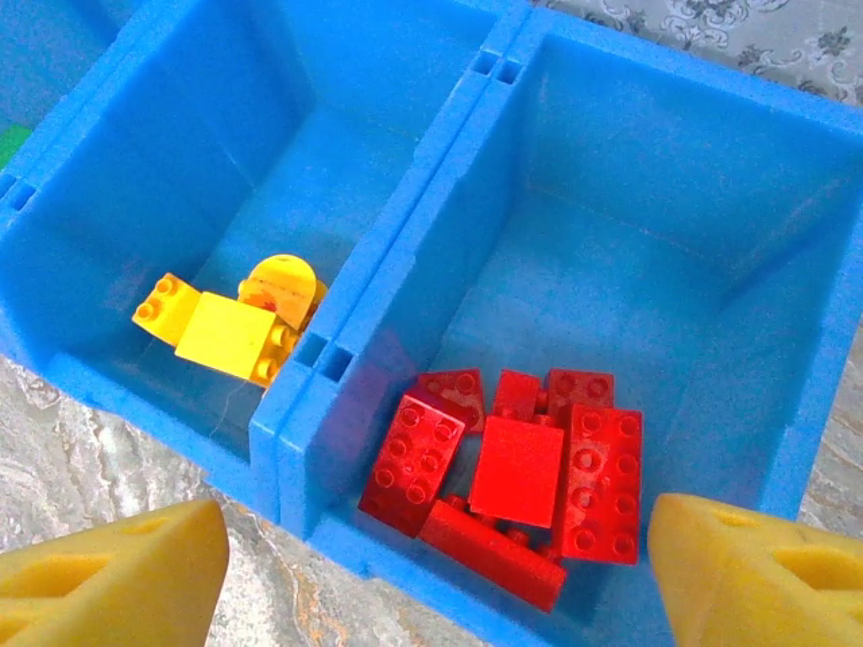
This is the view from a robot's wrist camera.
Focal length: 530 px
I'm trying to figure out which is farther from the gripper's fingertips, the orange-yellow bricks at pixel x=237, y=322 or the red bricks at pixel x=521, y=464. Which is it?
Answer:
orange-yellow bricks
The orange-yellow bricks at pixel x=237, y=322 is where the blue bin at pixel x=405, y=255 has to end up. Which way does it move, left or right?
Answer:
left
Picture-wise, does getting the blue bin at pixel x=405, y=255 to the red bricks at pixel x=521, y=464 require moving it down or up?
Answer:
down
